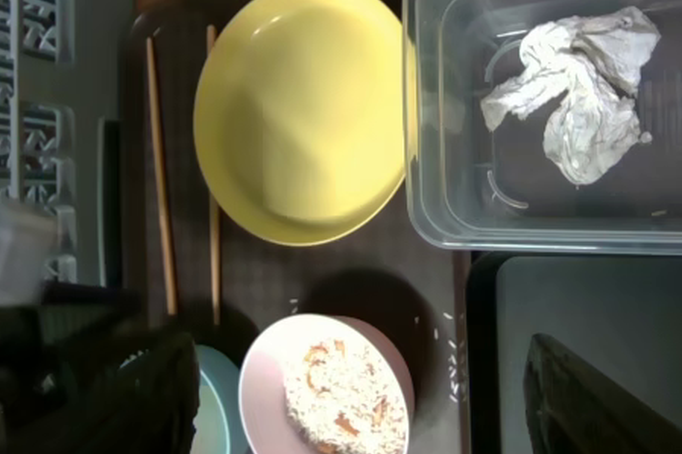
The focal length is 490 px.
Horizontal and vertical move so the jaws point at the white tissue @ [584, 53]? right: 119 millimeters and up: 32 millimeters
If we only count the gripper's forward direction, how far is the bowl @ [296, 97] from the fingertips? 286 millimeters
How far in front of the tool tip does the white tissue @ [584, 53] sit along the tool axis, ignoring sideways offset? 194 millimeters
sideways offset the bowl @ [296, 97] vs gripper left: 45 millimeters
